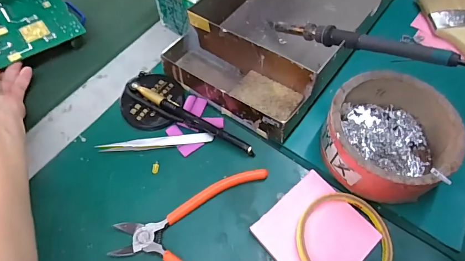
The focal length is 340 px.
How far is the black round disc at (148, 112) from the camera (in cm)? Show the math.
Opposite edges: (119, 100), (184, 100)
Actual size across the view ≈ 7.1 cm
Size in pixels = 184 − 119 = 65 px
Distance = focal length × actual size / size in pixels = 340 × 7.1 / 65 = 37.1 cm
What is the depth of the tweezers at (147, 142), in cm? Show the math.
Opposite edges: (97, 149), (213, 137)
Actual size across the view ≈ 12.1 cm
Size in pixels = √((213 − 97)² + (149 − 137)²) = 117 px
Distance = focal length × actual size / size in pixels = 340 × 12.1 / 117 = 35.2 cm
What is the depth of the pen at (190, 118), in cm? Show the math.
Opposite edges: (129, 85), (253, 155)
Actual size across the view ≈ 15.0 cm
Size in pixels = √((253 − 129)² + (155 − 85)²) = 142 px
Distance = focal length × actual size / size in pixels = 340 × 15.0 / 142 = 35.9 cm
